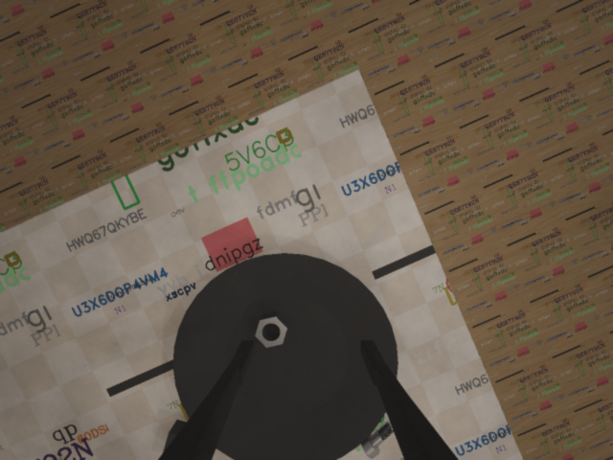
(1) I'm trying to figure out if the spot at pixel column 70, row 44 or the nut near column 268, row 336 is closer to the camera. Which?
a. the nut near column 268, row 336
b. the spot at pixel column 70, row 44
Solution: a
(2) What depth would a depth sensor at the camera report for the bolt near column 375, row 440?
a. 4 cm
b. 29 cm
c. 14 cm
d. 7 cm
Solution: b
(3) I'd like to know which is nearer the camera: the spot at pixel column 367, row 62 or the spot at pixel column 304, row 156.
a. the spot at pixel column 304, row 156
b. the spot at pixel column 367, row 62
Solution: a
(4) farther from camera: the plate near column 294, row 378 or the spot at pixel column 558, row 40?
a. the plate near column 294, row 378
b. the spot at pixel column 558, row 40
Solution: b
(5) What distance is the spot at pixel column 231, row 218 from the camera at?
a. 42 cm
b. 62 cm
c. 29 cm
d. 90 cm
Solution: c
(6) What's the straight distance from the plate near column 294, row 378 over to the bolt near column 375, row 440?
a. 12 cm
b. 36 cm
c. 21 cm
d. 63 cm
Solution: a
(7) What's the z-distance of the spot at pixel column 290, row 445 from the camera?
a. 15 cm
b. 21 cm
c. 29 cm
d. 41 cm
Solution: c
